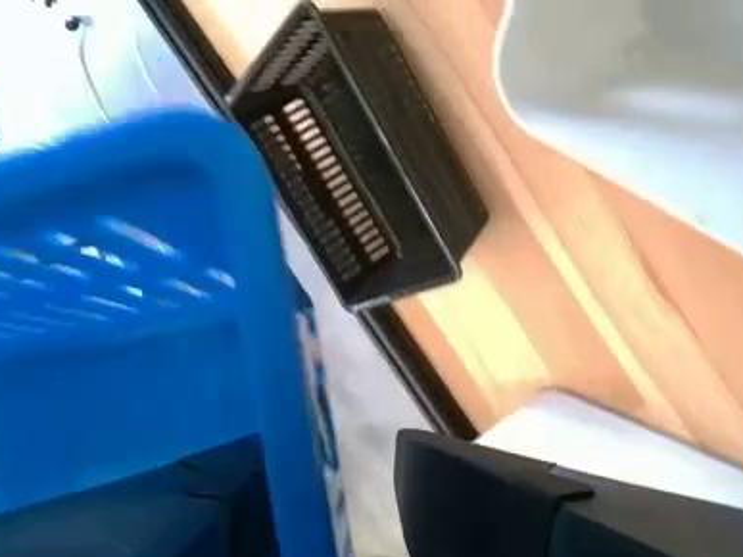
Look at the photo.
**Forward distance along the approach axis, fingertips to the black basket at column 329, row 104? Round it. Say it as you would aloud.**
Thirty-three centimetres

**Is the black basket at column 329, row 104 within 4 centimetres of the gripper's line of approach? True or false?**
False

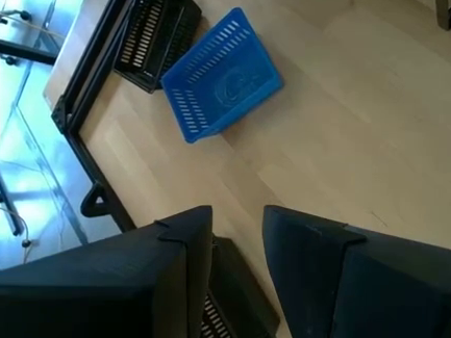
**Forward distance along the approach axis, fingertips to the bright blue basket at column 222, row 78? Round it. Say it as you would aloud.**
Forty-two centimetres

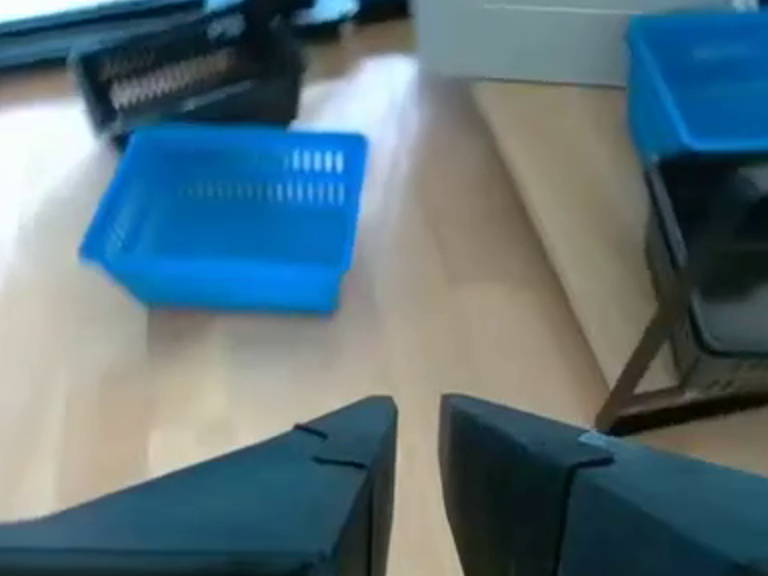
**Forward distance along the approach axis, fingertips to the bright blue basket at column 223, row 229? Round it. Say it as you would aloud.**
Thirty-six centimetres

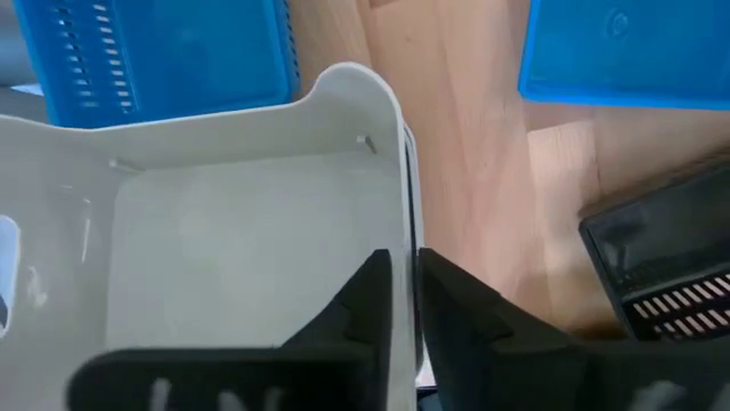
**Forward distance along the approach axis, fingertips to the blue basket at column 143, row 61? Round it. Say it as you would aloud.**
Twenty-three centimetres

